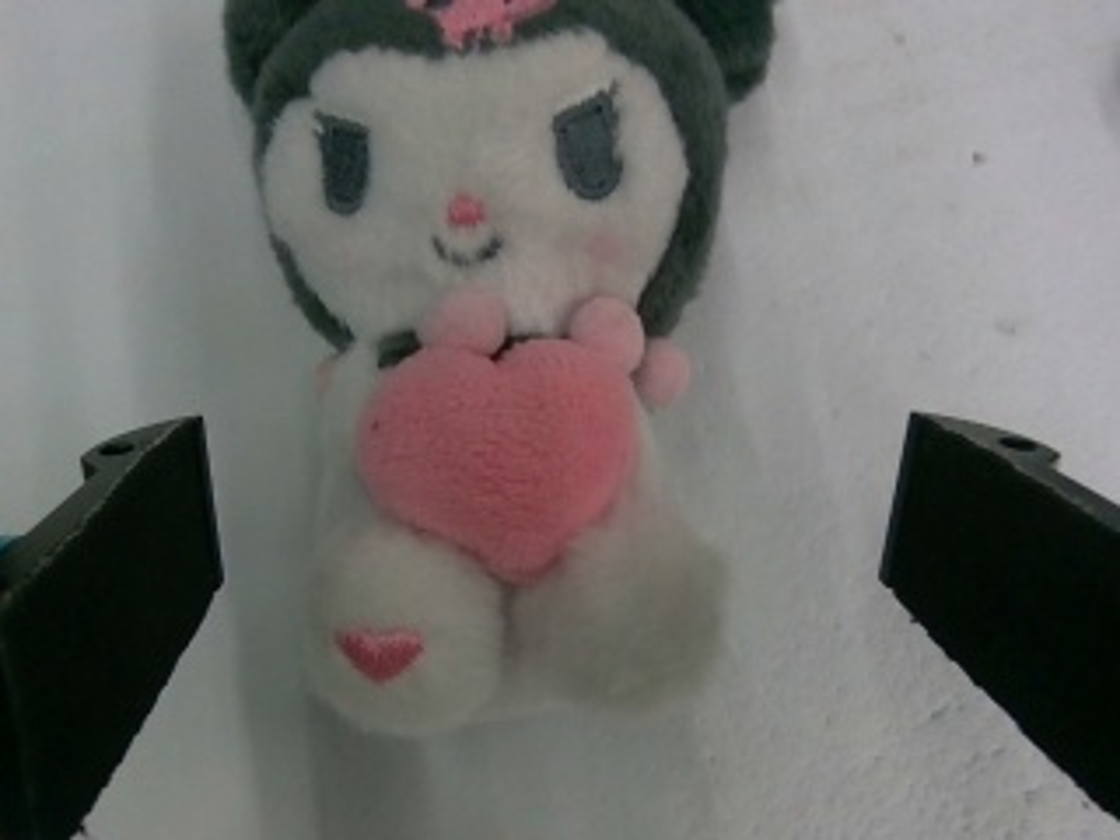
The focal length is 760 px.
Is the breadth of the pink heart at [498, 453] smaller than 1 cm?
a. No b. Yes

a

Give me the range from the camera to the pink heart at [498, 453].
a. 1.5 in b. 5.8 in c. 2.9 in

c

